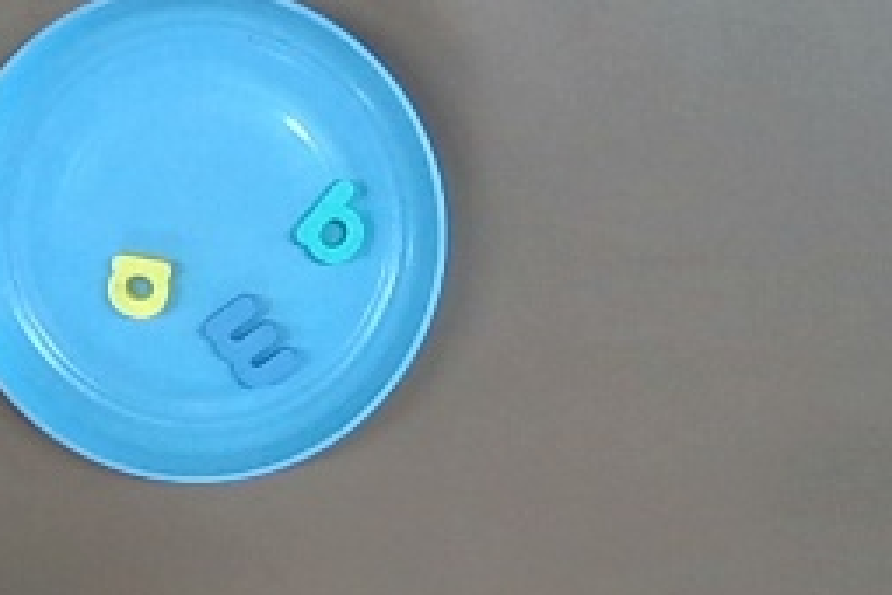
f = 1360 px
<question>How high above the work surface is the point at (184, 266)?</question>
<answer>Its height is 0.0 centimetres.</answer>
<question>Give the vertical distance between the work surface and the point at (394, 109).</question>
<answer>Its height is 2.0 centimetres.</answer>
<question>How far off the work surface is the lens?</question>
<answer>It's 55.5 centimetres up.</answer>
